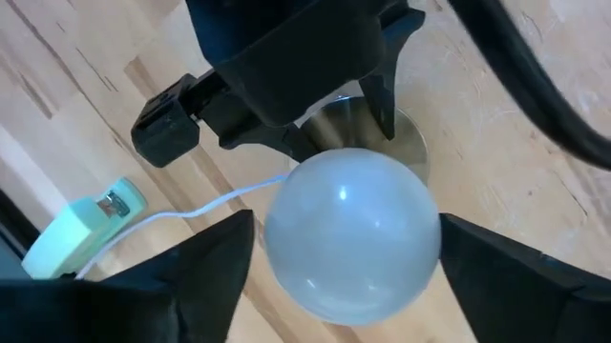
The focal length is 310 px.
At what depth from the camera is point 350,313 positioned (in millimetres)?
98

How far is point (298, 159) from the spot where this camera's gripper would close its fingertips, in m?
0.09

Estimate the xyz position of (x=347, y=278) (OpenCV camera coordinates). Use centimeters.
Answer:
(1.2, 3.2, 9.3)

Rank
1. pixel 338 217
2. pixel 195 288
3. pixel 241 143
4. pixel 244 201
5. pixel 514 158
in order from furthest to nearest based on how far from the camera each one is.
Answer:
pixel 244 201
pixel 514 158
pixel 241 143
pixel 338 217
pixel 195 288

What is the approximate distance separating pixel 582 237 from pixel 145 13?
35.7 cm

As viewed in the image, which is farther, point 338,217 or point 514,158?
point 514,158

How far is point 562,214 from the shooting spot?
21.3cm

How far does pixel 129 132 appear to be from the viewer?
0.26m

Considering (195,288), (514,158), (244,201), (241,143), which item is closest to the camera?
(195,288)

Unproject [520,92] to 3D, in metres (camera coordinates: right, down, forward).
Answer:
(0.039, -0.015, 0.056)

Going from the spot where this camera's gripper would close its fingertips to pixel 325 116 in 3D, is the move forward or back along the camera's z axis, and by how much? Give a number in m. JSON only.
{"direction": "forward", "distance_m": 0.112}

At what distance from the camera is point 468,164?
21.8 cm

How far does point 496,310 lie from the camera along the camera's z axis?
7.5 centimetres

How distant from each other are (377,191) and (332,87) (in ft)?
0.12

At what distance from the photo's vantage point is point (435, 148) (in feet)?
0.72

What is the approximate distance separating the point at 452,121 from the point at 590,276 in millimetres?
166

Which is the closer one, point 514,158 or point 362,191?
point 362,191

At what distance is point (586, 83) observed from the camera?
0.19m

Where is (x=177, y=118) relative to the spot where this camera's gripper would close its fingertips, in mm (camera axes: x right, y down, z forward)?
(-71, -45, 33)

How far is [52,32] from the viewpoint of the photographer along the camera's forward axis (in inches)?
9.74

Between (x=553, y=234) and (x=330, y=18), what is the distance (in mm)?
233

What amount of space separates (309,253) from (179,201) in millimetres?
202

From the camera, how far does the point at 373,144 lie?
0.22m

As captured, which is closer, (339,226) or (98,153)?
(339,226)

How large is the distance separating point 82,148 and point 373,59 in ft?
0.91

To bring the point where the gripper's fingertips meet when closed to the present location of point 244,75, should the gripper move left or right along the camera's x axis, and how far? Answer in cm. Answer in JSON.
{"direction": "left", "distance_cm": 2.7}

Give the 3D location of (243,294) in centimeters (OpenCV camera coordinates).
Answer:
(-5.8, 10.9, 27.8)
